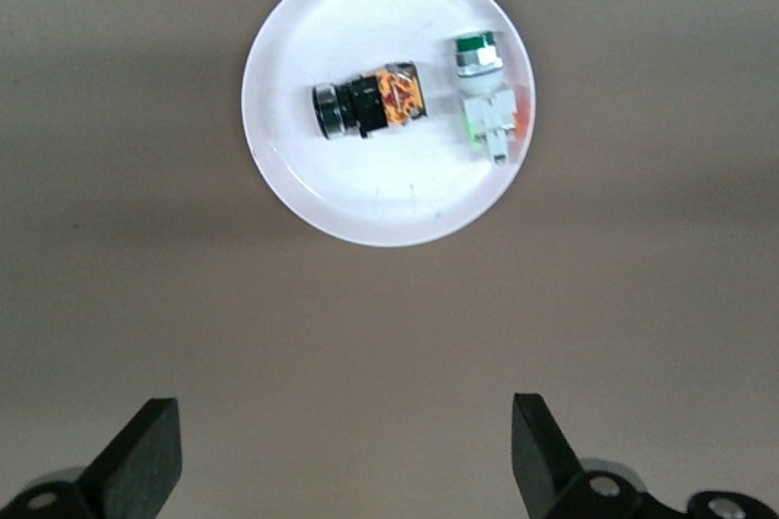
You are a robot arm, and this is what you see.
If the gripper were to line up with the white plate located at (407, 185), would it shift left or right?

right

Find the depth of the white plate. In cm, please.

39.2

